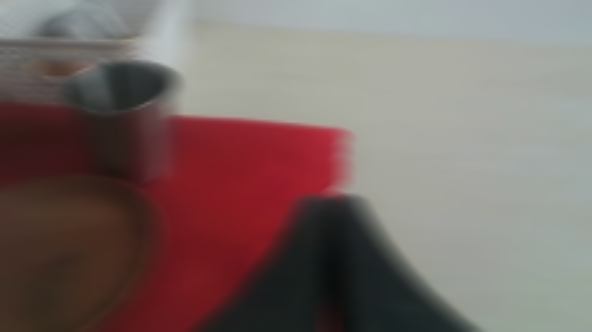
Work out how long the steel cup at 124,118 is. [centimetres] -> 9.3 centimeters end to end.
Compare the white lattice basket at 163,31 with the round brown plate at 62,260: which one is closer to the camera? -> The round brown plate is closer to the camera.
